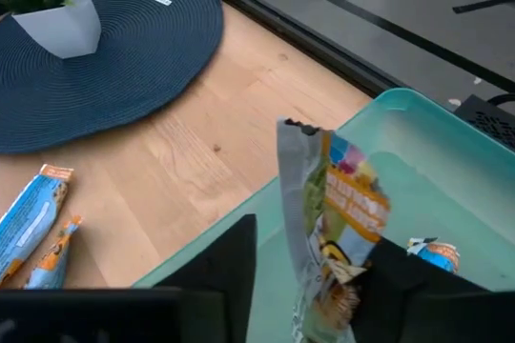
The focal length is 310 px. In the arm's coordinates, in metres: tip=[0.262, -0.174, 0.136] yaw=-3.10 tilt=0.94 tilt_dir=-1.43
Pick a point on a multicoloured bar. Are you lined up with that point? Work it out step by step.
Multicoloured bar: pixel (339, 229)
Where the gripper would land, going straight down: (294, 226)
Offset right in the image: about 0.012 m
Offset up in the image: about -0.014 m
Image right, in the arm's axes = (cos(yaw), sin(yaw)) = (cos(-3.10), sin(-3.10)) = (-0.999, -0.042)
Image up, in the arm's axes = (-sin(yaw), cos(yaw)) = (0.042, -0.999)
Move = offset right * image right + offset up * image up = 0.012 * (-0.999, -0.042) + (-0.014) * (0.042, -0.999) = (-0.013, 0.013) m
Target = tip + move = (0.262, -0.174) + (-0.013, 0.013) = (0.249, -0.161) m
Length of the move = sqrt((-0.013)^2 + 0.013^2) = 0.018 m
Lined up (within 0.02 m)? 0.018 < 0.02, so yes
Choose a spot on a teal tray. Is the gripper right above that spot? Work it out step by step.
Teal tray: pixel (491, 171)
Where the gripper would land, going straight down: (294, 226)
Offset right in the image: about 0.146 m
Offset up in the image: about 0.082 m
Image right, in the arm's axes = (cos(yaw), sin(yaw)) = (cos(-3.10), sin(-3.10)) = (-0.999, -0.042)
Image up, in the arm's axes = (-sin(yaw), cos(yaw)) = (0.042, -0.999)
Move = offset right * image right + offset up * image up = 0.146 * (-0.999, -0.042) + 0.082 * (0.042, -0.999) = (-0.142, -0.088) m
Target = tip + move = (0.262, -0.174) + (-0.142, -0.088) = (0.120, -0.262) m
Length of the move = sqrt((-0.142)^2 + (-0.088)^2) = 0.167 m
Lined up (within 0.02 m)? 0.167 >= 0.02, so no
